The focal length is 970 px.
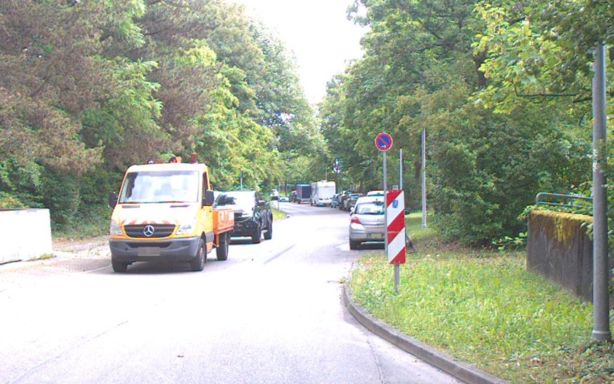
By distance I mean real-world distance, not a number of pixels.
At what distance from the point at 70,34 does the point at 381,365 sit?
17.0 m

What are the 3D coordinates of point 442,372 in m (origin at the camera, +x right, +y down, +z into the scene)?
(1.21, 1.53, 8.64)

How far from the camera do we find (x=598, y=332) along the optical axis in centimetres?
907

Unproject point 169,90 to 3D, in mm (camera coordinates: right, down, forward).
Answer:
(-5651, -3968, 40028)

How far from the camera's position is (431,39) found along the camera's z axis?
1144 inches

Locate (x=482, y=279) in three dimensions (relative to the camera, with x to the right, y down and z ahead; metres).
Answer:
(2.57, 1.22, 14.28)

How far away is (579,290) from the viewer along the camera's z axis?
12734mm

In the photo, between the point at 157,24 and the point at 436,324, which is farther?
the point at 157,24

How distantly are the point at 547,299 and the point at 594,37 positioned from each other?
5.58 m

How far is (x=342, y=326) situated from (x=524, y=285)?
3211 millimetres

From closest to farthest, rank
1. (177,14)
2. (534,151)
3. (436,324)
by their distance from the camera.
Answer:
(436,324)
(534,151)
(177,14)

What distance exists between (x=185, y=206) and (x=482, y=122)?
7.46m

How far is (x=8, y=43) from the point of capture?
81.3ft

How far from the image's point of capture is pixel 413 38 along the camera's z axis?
1062 inches

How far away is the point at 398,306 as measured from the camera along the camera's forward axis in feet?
36.4

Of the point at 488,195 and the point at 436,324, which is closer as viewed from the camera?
the point at 436,324

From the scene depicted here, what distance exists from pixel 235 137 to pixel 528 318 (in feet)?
143

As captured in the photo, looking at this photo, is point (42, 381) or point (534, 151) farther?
point (534, 151)

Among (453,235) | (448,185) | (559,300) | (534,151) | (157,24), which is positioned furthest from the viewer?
(157,24)

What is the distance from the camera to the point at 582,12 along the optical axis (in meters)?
7.08

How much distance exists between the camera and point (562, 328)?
10054mm

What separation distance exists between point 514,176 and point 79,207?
16.9 m

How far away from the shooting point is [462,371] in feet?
27.4
